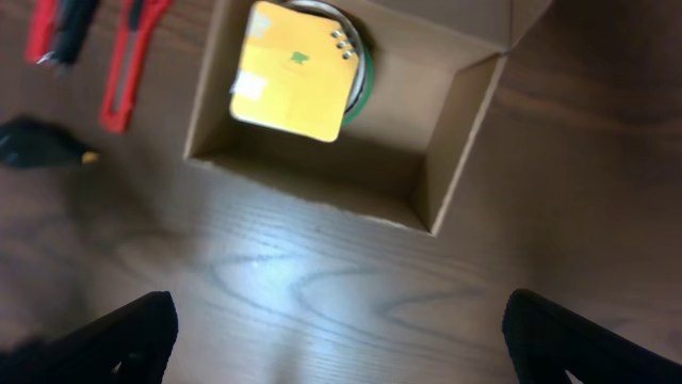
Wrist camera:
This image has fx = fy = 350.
The off-center distance of the box at <382, 175> from the gripper centerline is 4.2 cm right.
The along-axis distance from the fingertips to the box at <382, 175> works out to 24.7 cm.
